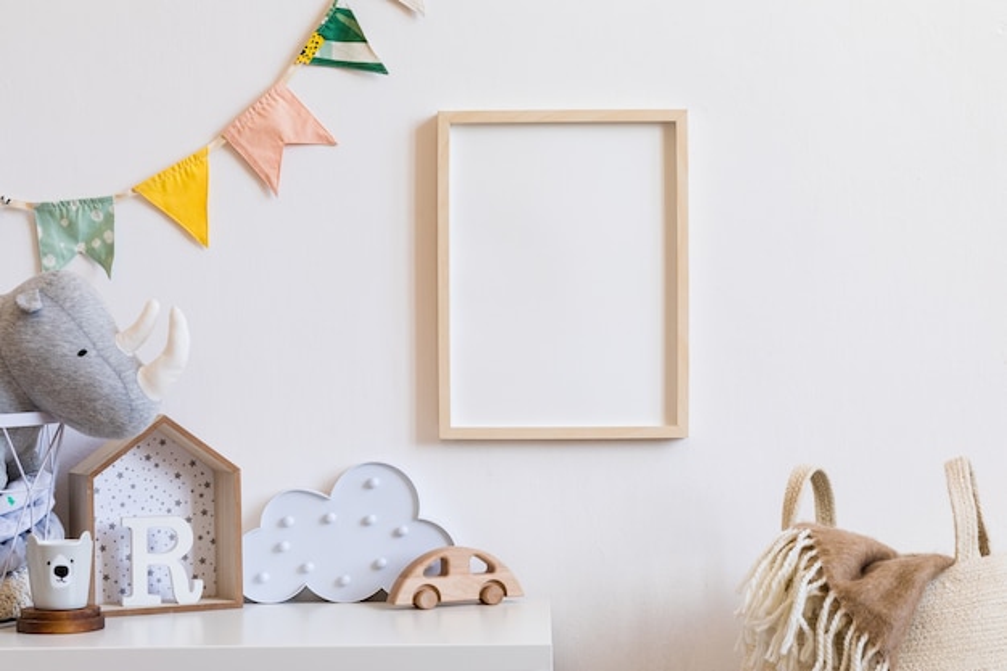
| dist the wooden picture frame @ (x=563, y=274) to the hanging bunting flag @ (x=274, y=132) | 40 cm |
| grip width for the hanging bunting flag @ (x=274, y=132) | 10 cm |
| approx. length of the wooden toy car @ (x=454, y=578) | 14 cm |
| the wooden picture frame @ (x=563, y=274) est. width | 31 cm |
